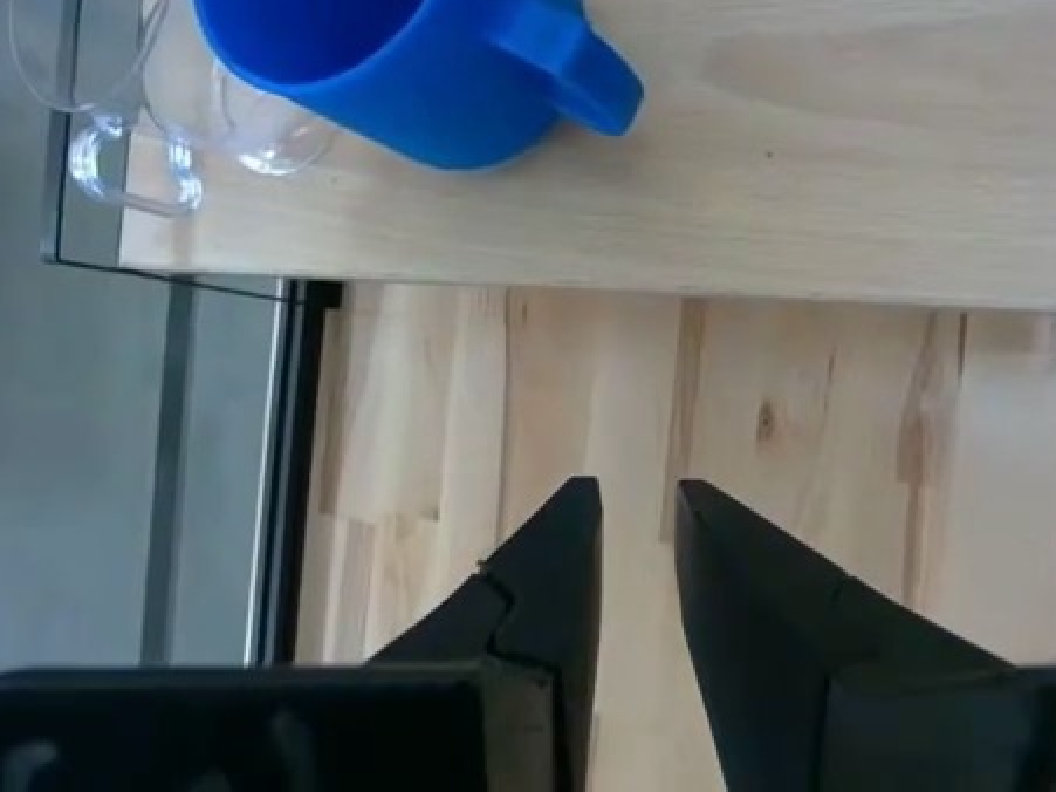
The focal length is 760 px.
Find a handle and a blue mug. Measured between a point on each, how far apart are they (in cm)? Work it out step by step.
Handle: at (539, 31), depth ~ 18.4 cm
Blue mug: at (429, 43), depth ~ 17.6 cm
Gap in the image plane ~ 2.6 cm
Depth gap = 18.4 - 17.6 = 0.8 cm
Distance = sqrt(gap in the image plane**2 + depth gap**2) = sqrt(2.6**2 + 0.8**2) = 2.7 cm
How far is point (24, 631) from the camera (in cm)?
187.9
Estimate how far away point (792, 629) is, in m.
0.063
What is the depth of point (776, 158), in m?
0.230
